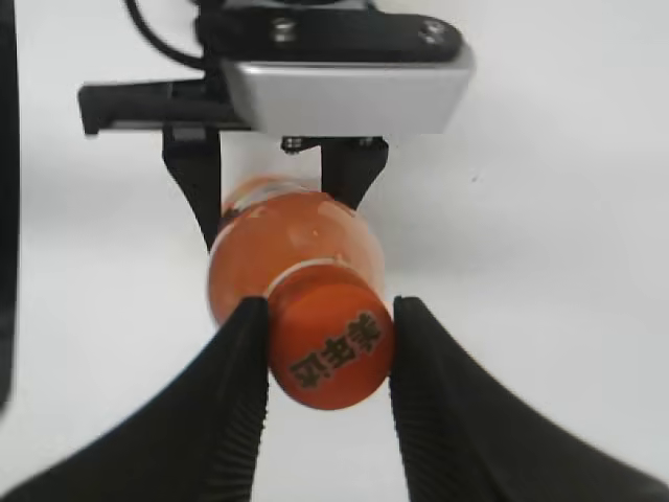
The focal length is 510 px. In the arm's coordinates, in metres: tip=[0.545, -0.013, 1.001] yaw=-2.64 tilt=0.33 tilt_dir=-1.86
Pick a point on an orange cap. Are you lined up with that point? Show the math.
Orange cap: pixel (330, 348)
Going straight down, the gripper lands at: (331, 338)
Offset right in the picture: about -0.003 m
Offset up in the picture: about 0.003 m
Picture right, in the arm's axes = (cos(yaw), sin(yaw)) = (cos(-2.64), sin(-2.64)) = (-0.877, -0.481)
Picture up, in the arm's axes = (-sin(yaw), cos(yaw)) = (0.481, -0.877)
Move = offset right * picture right + offset up * picture up = -0.003 * (-0.877, -0.481) + 0.003 * (0.481, -0.877) = (0.004, -0.001) m
Target = tip + move = (0.545, -0.013) + (0.004, -0.001) = (0.549, -0.014) m
Distance to move = sqrt(0.004^2 + (-0.001)^2) = 0.004 m
Lined up (within 0.02 m)? 0.004 < 0.02, so yes
